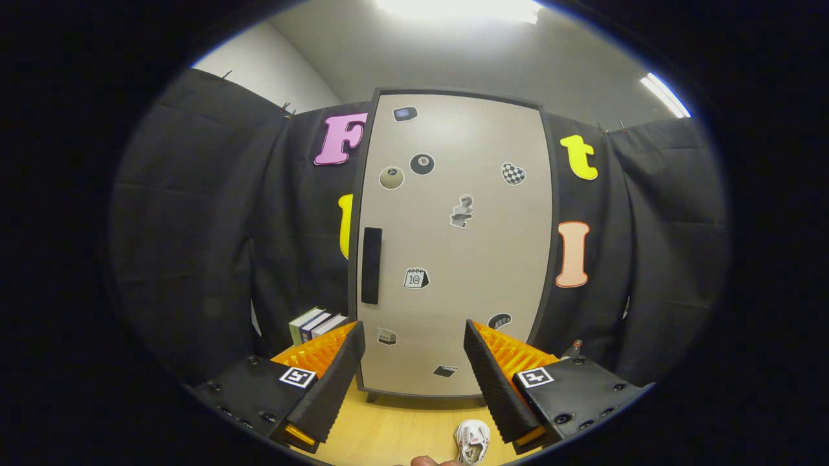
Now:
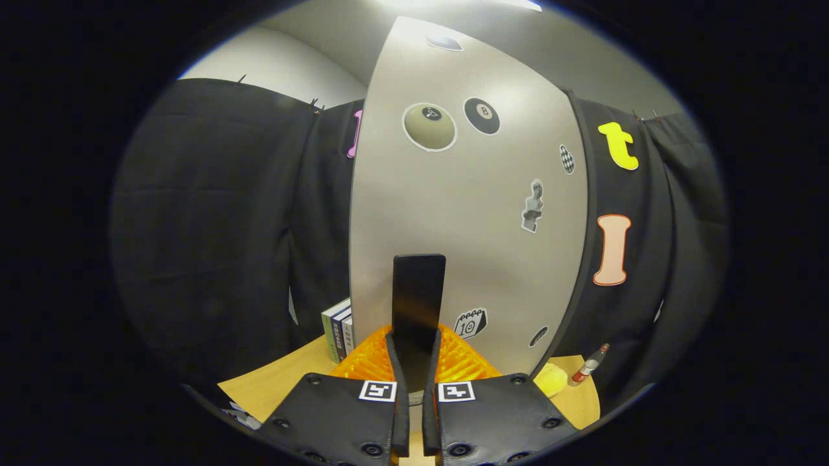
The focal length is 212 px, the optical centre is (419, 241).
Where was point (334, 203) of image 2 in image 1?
[302, 211]
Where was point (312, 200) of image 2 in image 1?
[282, 207]
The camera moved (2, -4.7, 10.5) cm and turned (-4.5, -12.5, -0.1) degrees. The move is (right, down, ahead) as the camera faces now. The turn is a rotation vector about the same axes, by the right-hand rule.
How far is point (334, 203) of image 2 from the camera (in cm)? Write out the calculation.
In image 1: (302, 211)
Lens distortion: too large to triangulate
Estimated depth ≈ 80.2 cm
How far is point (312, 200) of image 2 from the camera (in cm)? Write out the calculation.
In image 1: (282, 207)
Lens distortion: too large to triangulate
Estimated depth ≈ 82.0 cm
